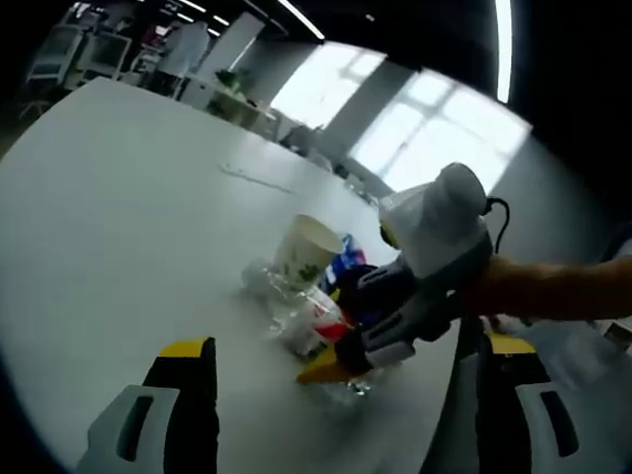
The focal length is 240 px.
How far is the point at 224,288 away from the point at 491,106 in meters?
3.25

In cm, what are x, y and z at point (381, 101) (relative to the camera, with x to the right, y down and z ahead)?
(86.1, -189.0, 277.8)

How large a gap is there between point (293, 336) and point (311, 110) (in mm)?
3870

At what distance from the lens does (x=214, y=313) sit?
183mm

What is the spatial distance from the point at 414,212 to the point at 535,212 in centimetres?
274.4

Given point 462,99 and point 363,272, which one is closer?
point 363,272

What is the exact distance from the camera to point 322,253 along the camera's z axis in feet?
0.76

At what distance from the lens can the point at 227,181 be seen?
0.42 meters

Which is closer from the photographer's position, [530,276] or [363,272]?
[530,276]

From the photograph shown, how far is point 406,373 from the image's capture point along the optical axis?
0.862 feet

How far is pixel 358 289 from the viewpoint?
220 mm

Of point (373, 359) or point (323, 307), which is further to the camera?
point (323, 307)

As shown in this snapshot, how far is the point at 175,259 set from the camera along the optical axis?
20.0cm

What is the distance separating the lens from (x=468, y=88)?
209.6 cm

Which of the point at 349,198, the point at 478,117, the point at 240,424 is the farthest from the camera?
the point at 478,117

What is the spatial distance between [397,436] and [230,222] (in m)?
0.34

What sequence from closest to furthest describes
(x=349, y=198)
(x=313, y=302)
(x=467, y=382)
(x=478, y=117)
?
(x=313, y=302) → (x=467, y=382) → (x=349, y=198) → (x=478, y=117)

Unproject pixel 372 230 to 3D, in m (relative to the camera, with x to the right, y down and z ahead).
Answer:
(0.212, -0.023, 0.866)

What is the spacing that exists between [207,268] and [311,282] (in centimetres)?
11.5

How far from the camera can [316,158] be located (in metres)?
2.25

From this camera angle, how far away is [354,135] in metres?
2.97

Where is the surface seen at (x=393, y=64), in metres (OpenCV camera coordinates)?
(1.082, -2.598, 2.685)

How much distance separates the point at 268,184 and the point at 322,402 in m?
0.48
